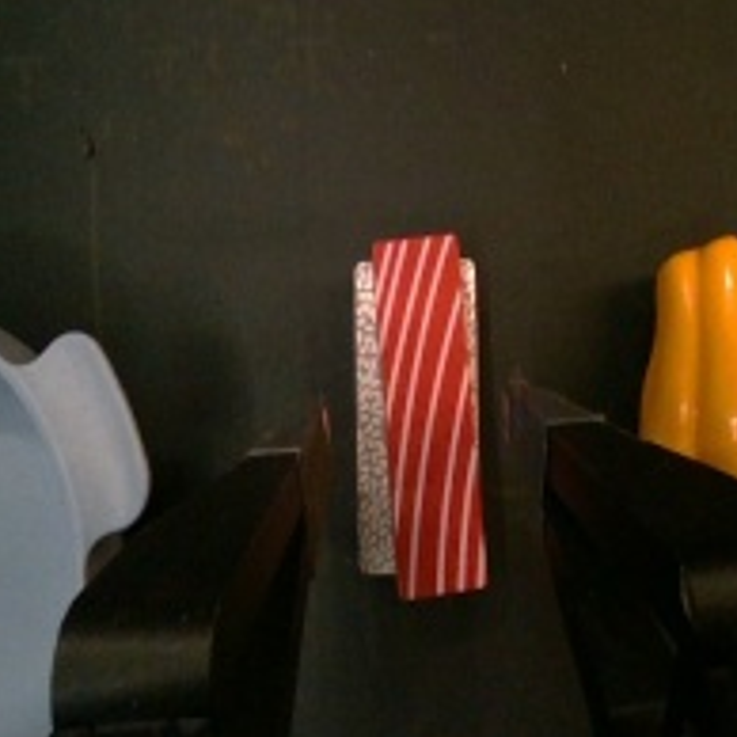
Q: Of the two, the spot at 207,207 and the red-and-white striped box near 427,408, which one is farther back? Format: JSON
A: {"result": "spot at 207,207"}
Q: Does the spot at 419,313 lie beyond 0.075 metres of the camera? Format: JSON
A: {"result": true}
Q: In three-dimensional space, how far apart are the red-and-white striped box near 427,408 and the spot at 419,313? Measure in m. Format: JSON
A: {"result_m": 0.02}
